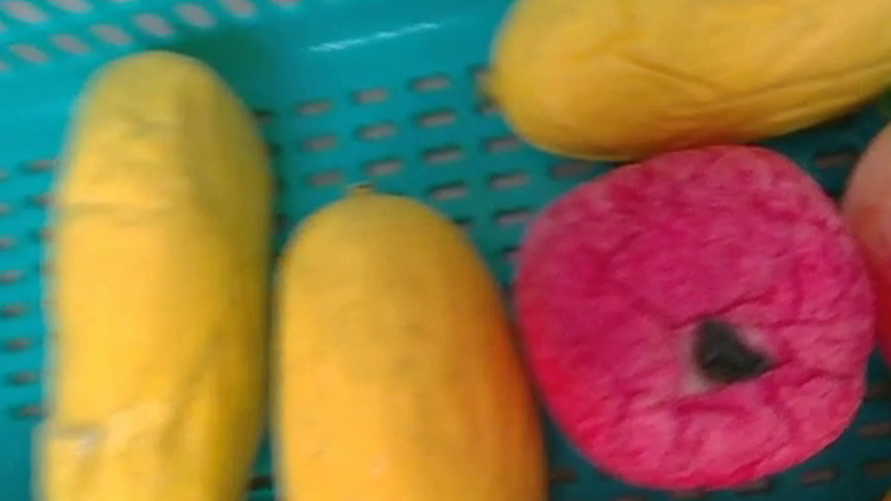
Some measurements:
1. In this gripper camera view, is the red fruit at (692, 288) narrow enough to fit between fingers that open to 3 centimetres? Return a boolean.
false
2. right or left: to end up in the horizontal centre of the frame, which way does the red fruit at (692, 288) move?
left
